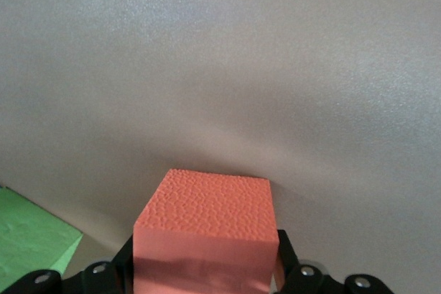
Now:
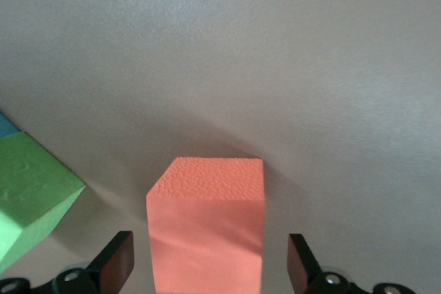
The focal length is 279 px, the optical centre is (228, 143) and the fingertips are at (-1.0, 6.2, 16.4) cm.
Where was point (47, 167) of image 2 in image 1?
[35, 224]
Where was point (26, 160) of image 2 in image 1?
[10, 221]
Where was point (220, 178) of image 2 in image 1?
[223, 204]
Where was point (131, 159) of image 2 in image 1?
[127, 199]
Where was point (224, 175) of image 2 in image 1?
[227, 199]
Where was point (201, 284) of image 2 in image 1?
out of view
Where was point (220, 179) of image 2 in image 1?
[223, 205]
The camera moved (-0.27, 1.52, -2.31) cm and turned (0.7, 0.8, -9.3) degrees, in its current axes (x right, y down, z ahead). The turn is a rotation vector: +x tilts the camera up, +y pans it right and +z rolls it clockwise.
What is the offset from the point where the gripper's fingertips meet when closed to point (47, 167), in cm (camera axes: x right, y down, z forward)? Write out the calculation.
Match in image 1: (35, 224)
Lens distortion: small
Without the rotation = (35, 224) rotated by (-0.7, -0.8, 9.3) degrees = (18, 195)
Disparity in x = 18 − 47 = -29 px
Pixels from centre = 18 − 228 = -210 px
Depth = (focal length × move right − pixels from centre × move ahead) / disparity = (279 × (-0.27) − (-210) × (-2.31)) / (-29) = (-75.33 − 485.1) / (-29) = -560.43 / (-29) = 19.3 cm
Right of the camera ≈ -12.7 cm
Down from the camera ≈ 1.7 cm
Offset = (right, down, depth) − fingertips = (-12.7, 1.7, 19.3) − (-1.0, 6.2, 16.4) = (-11.7, -4.5, 2.9) cm
Would closing now pinch that exact spot? no
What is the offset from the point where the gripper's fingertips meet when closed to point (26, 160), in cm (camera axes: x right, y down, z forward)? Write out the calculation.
Match in image 1: (10, 221)
Lens distortion: small
Without the rotation = (10, 221) rotated by (-0.7, -0.8, 9.3) degrees = (-7, 188)
Disparity in x = -7 − 26 = -33 px
Pixels from centre = -7 − 228 = -235 px
Depth = (focal length × move right − pixels from centre × move ahead) / disparity = (279 × (-0.27) − (-235) × (-2.31)) / (-33) = (-75.33 − 542.85) / (-33) = -618.18 / (-33) = 18.7 cm
Right of the camera ≈ -13.7 cm
Down from the camera ≈ 1.1 cm
Offset = (right, down, depth) − fingertips = (-13.7, 1.1, 18.7) − (-1.0, 6.2, 16.4) = (-12.7, -5.1, 2.3) cm
Would closing now pinch that exact spot? no
